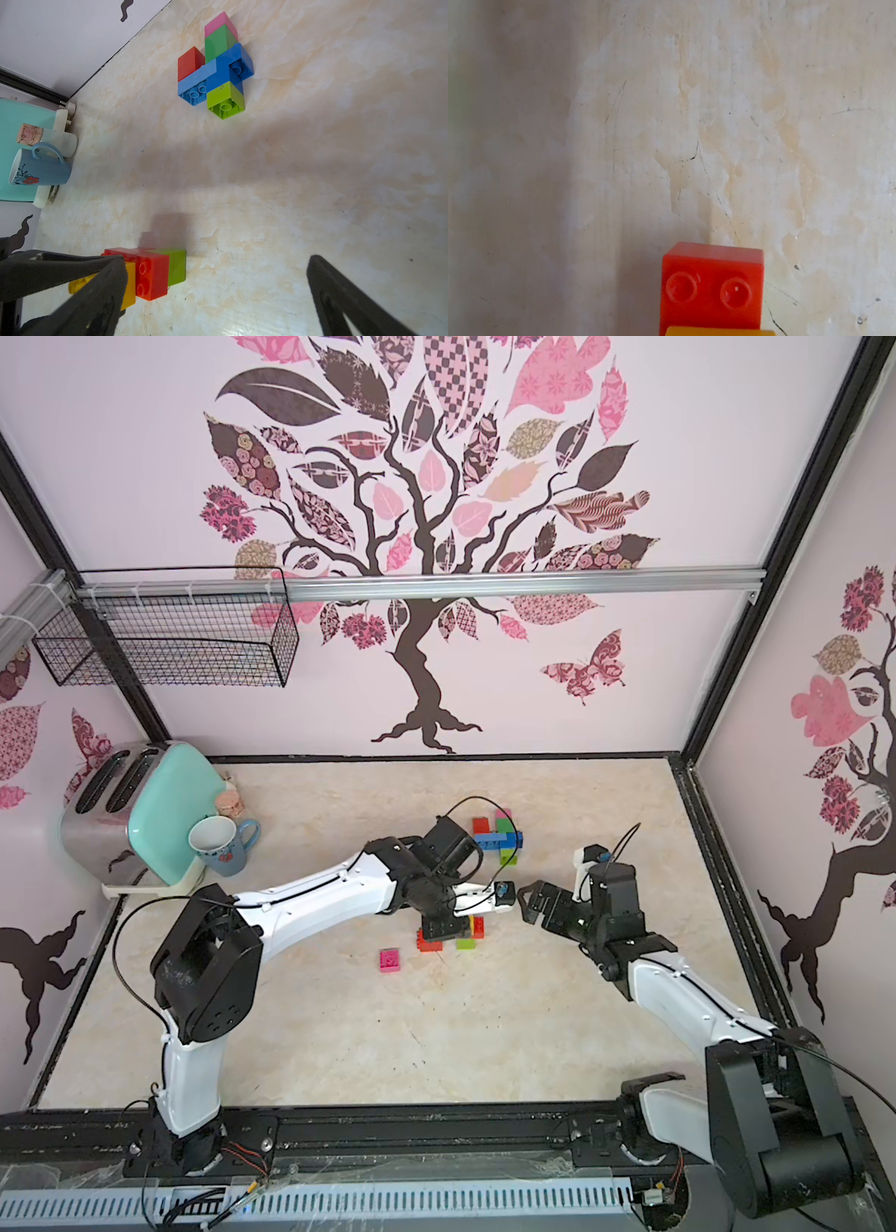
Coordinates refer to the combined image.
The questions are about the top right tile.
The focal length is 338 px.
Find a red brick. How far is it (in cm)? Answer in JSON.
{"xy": [713, 287], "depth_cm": 10.1}
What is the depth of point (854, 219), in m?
0.15
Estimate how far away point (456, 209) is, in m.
0.18
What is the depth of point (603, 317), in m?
0.17
